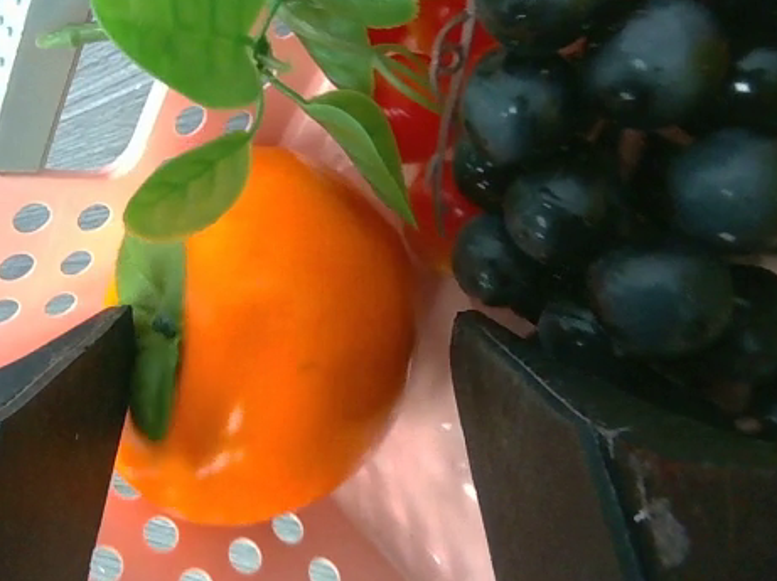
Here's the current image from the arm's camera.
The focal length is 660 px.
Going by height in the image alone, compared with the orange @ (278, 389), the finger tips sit higher.
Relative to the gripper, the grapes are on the right.
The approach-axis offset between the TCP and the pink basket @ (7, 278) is 11 mm.
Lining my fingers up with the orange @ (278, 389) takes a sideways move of 2 mm left.
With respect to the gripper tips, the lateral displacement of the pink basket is 67 mm left.
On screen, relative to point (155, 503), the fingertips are higher.
